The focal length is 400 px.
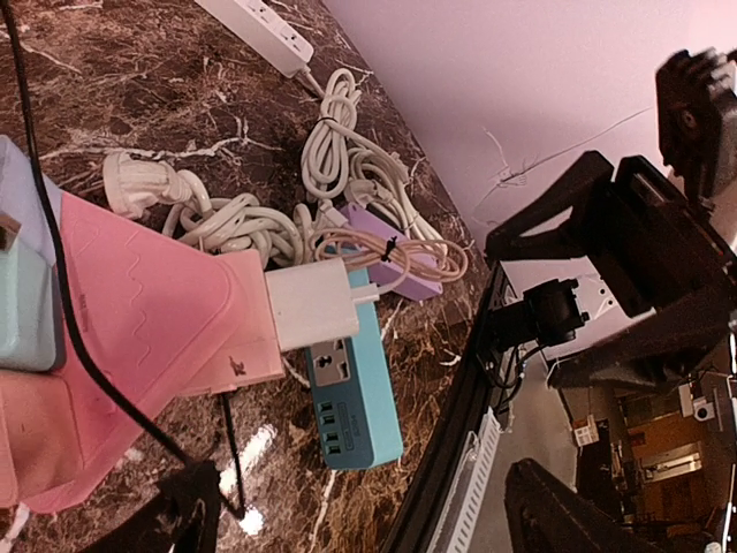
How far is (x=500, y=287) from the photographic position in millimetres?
696

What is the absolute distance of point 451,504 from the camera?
34.6cm

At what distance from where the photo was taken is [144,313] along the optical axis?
131 mm

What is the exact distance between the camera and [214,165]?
0.922 feet

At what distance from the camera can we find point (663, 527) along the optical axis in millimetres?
2419

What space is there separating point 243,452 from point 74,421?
0.400ft

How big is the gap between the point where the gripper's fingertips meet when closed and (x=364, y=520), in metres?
0.218

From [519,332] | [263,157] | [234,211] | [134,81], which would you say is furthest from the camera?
[519,332]

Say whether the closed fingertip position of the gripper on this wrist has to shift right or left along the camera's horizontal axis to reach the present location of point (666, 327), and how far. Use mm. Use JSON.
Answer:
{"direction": "right", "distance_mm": 118}

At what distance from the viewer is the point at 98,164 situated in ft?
0.666

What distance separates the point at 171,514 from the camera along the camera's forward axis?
66 mm

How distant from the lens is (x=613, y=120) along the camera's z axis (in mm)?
552

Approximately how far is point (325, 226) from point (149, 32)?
23.6 cm

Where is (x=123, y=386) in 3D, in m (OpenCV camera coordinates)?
(-0.085, 0.039, 0.122)

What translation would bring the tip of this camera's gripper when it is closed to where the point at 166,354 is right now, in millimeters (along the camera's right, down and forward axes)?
(-71, -27, 36)

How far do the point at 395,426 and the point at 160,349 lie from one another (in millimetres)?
177

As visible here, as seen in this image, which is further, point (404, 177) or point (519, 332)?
point (519, 332)

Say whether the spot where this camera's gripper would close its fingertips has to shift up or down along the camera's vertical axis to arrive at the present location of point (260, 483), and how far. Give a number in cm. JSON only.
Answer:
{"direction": "down", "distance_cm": 7.2}

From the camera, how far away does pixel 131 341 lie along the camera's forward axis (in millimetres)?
127

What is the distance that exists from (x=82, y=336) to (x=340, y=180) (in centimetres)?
25.9

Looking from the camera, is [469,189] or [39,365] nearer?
[39,365]

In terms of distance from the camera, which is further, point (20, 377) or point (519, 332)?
point (519, 332)

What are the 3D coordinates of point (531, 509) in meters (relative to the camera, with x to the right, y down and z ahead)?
(0.042, 0.056, 0.078)

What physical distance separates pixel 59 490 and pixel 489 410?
49.3 centimetres

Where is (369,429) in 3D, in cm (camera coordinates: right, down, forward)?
(0.7, 9.5, 23.8)

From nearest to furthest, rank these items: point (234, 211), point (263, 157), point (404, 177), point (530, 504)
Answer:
1. point (530, 504)
2. point (234, 211)
3. point (263, 157)
4. point (404, 177)

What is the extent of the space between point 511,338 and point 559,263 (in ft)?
0.900
